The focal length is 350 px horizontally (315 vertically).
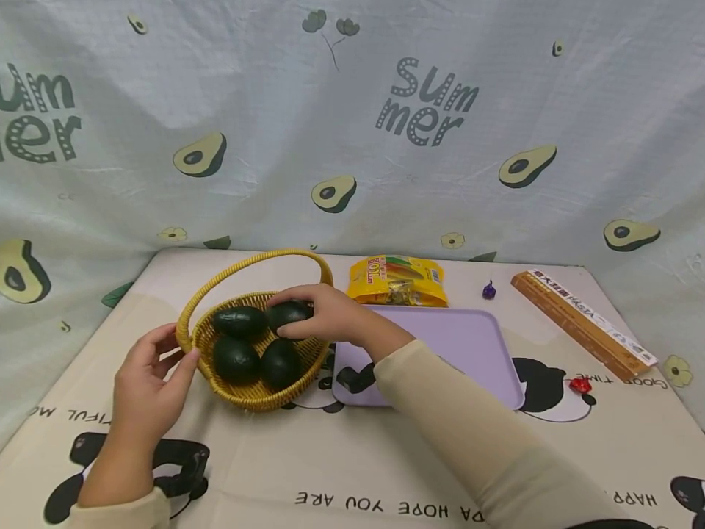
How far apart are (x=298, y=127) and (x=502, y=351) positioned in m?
0.56

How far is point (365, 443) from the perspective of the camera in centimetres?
48.8

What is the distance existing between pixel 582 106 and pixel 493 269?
385 mm

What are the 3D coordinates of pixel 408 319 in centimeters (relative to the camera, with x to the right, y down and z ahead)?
(10.6, 11.6, 66.7)

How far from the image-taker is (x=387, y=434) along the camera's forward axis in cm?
49.8

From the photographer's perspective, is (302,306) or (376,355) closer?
(376,355)

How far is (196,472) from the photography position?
425 millimetres

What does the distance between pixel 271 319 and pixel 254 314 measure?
117mm

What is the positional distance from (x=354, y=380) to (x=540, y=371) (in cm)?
35.2

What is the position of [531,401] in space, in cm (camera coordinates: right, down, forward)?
(28.3, 24.2, 55.1)

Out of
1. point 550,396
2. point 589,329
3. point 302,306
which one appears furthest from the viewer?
point 589,329

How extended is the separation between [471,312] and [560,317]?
165 millimetres

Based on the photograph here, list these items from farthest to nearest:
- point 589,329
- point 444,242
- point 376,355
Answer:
point 444,242
point 589,329
point 376,355

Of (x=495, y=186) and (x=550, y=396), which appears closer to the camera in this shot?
(x=550, y=396)

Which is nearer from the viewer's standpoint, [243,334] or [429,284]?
[243,334]

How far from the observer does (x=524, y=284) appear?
724 millimetres

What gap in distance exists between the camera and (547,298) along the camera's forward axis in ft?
2.25

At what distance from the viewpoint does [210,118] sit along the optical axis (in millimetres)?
561

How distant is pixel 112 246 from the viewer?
24.16 inches

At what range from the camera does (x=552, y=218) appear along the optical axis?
722 millimetres

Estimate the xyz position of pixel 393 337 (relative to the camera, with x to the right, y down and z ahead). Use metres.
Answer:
(0.049, 0.096, 0.415)

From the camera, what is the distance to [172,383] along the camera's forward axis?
408 millimetres

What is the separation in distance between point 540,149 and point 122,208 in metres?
0.74
